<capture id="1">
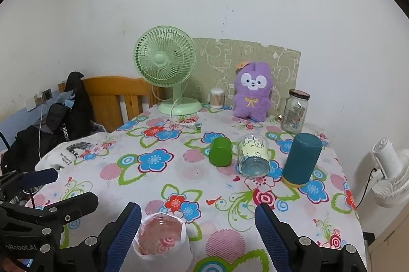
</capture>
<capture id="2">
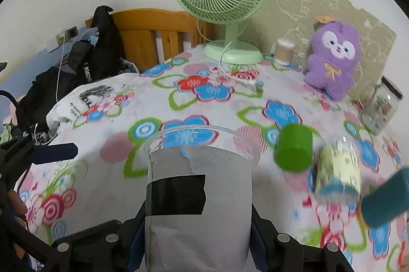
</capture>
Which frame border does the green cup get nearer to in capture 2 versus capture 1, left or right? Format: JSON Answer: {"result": "right"}
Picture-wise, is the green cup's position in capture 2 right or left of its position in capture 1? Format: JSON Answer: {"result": "right"}
